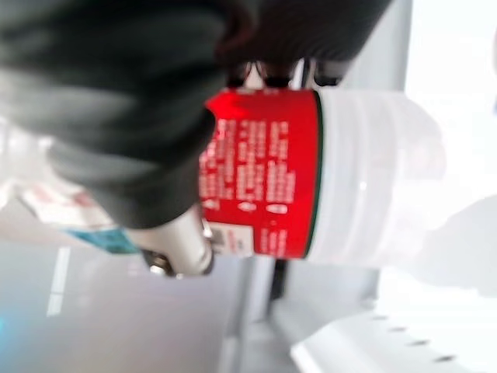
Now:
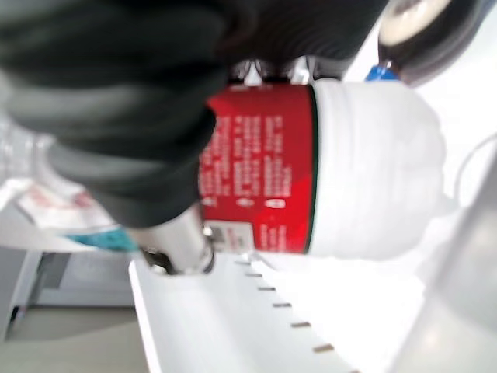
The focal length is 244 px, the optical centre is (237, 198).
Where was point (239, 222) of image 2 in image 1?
moved
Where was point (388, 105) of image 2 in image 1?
moved
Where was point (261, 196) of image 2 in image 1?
moved
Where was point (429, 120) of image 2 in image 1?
moved
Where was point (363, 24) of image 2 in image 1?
on the gripper
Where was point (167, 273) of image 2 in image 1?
on the gripper
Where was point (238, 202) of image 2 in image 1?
moved
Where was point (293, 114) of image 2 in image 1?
moved
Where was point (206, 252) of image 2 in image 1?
on the gripper
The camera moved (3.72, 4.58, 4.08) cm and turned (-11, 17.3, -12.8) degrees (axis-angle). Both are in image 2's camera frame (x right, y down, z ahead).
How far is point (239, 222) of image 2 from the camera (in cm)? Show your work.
In image 1: it moved, so can't triangulate
Estimated depth ~ 9.6 cm
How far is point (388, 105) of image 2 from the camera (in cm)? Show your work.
In image 1: it moved, so can't triangulate
Estimated depth ~ 8.8 cm
